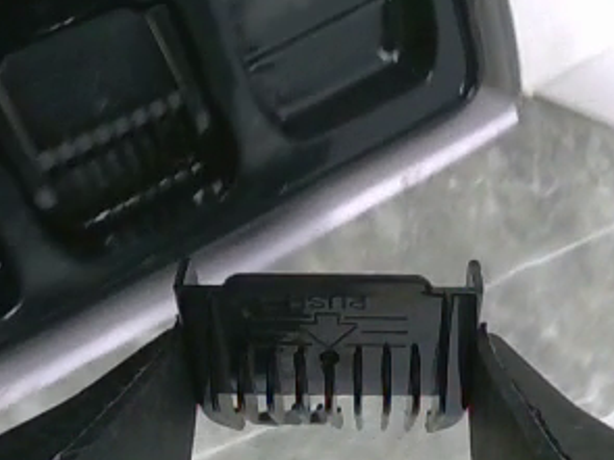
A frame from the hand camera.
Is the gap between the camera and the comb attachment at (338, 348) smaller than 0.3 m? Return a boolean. true
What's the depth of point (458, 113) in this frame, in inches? 8.9 in
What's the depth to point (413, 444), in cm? 36.2 cm
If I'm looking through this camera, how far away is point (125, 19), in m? 0.188 m
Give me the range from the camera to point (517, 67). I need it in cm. 22.1 cm
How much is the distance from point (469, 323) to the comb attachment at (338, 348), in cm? 2.3 cm
